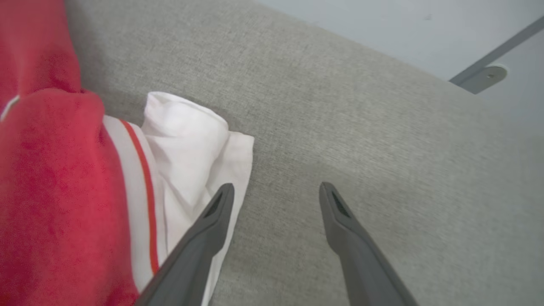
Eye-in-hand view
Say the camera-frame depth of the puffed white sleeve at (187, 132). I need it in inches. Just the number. 5.7
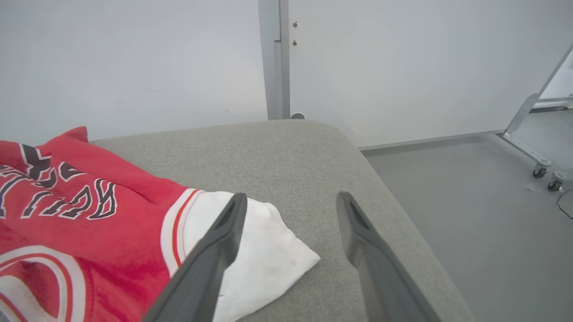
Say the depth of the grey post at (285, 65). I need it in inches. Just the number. 22.0
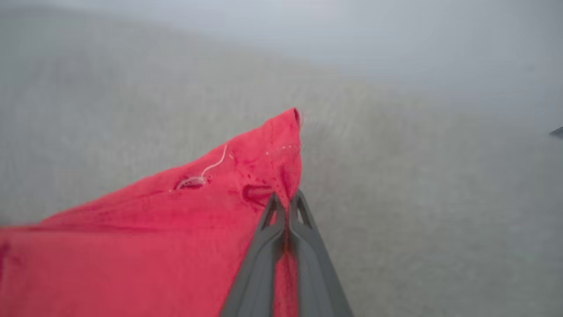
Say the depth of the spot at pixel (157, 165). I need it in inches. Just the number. 8.3
